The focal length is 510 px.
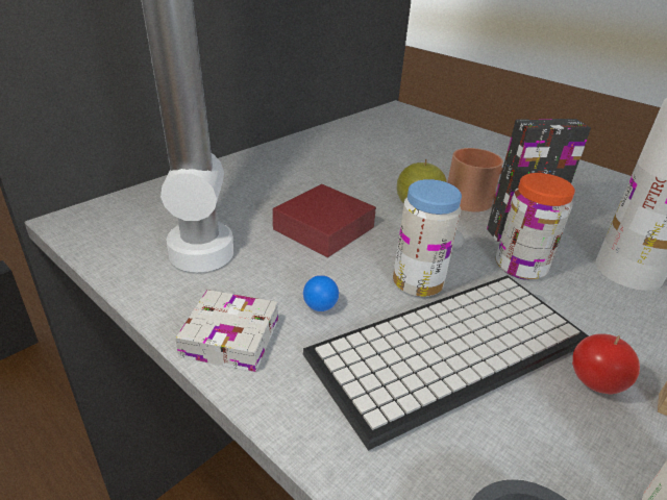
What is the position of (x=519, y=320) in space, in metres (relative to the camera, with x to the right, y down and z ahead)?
(0.216, 0.082, 0.587)

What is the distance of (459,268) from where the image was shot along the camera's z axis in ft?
2.282

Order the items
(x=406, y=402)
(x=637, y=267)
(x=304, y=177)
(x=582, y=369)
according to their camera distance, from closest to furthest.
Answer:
(x=406, y=402) → (x=582, y=369) → (x=637, y=267) → (x=304, y=177)

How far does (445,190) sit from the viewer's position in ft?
1.928

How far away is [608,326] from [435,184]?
0.272 meters

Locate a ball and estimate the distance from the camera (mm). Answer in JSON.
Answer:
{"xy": [320, 293], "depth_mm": 579}

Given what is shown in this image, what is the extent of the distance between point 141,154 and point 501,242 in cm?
57.8

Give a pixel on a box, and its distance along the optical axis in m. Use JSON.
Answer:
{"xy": [323, 219], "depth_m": 0.710}

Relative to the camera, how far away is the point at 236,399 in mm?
492

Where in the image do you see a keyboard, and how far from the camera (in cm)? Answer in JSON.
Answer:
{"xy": [439, 356], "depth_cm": 53.1}

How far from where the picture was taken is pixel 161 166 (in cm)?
86.2

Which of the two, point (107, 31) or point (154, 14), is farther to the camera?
point (107, 31)

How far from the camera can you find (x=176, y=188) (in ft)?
1.932

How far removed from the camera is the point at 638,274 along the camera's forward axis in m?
0.667

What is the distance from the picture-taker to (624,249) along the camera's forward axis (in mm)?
664

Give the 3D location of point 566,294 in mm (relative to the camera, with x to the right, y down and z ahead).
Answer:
(304, 58, 661)

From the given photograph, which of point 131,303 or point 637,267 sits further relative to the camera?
point 637,267

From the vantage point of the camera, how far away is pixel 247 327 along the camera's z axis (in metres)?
0.534

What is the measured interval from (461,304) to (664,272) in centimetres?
29.0

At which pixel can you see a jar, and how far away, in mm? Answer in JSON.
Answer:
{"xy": [535, 225], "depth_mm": 630}

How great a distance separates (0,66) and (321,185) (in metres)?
0.448
